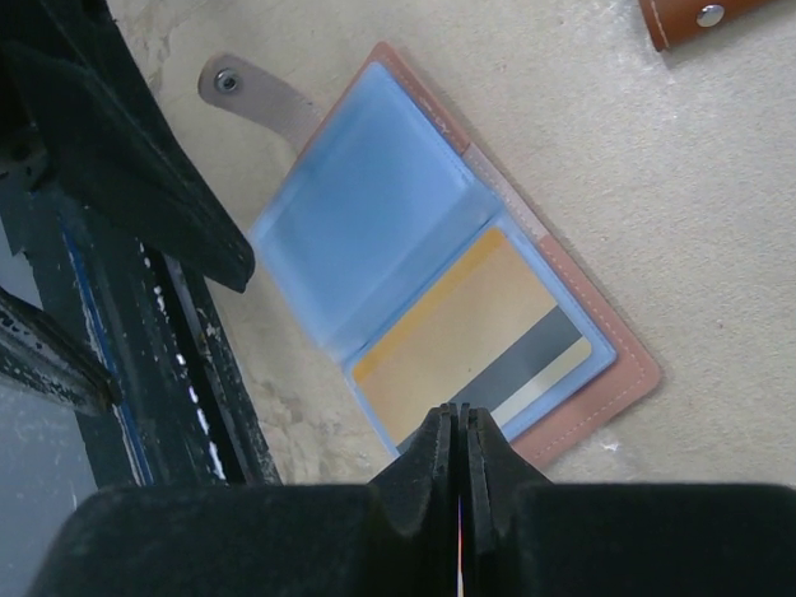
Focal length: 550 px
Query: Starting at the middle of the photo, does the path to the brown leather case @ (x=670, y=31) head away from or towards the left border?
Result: away from
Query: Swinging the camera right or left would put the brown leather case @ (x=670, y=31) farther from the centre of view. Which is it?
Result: left
